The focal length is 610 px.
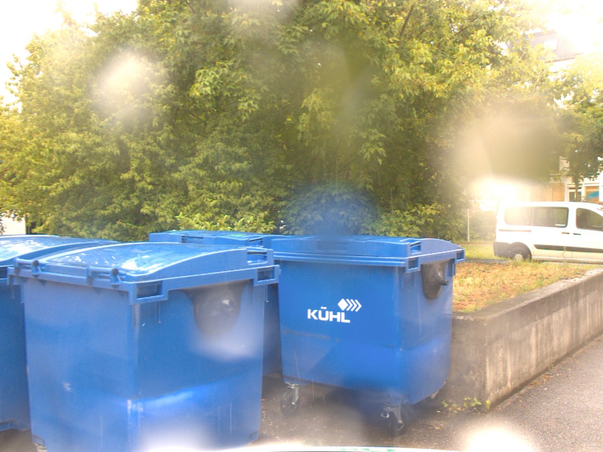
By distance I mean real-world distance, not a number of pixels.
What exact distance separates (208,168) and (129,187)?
1.90 metres

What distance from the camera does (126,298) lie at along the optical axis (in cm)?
283

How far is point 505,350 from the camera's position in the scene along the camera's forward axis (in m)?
4.78

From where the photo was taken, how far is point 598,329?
7.65 metres

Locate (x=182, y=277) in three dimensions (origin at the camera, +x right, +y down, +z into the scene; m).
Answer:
(-0.56, 0.23, 2.88)

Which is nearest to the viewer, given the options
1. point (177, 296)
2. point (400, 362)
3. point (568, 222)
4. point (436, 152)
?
point (177, 296)

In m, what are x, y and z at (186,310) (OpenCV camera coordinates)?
(-0.56, 0.39, 2.97)

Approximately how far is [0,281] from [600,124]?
36796mm

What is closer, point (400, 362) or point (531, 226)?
point (400, 362)

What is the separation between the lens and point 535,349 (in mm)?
5422

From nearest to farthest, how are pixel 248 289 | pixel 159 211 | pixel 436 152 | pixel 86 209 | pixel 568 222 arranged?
1. pixel 248 289
2. pixel 159 211
3. pixel 86 209
4. pixel 436 152
5. pixel 568 222

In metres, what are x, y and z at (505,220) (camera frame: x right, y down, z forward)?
(6.30, -0.16, 18.67)

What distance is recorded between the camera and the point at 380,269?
13.4 ft

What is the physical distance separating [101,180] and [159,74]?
70.9 inches

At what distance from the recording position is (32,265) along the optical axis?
3.27 m

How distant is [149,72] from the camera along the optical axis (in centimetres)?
848

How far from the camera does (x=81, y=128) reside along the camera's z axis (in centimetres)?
980

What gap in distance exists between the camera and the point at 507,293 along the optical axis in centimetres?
607

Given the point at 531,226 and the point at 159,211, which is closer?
the point at 159,211

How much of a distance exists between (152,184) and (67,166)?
1245mm

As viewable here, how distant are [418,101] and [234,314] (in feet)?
20.5

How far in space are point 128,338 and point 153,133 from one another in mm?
6245

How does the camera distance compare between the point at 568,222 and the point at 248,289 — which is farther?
the point at 568,222
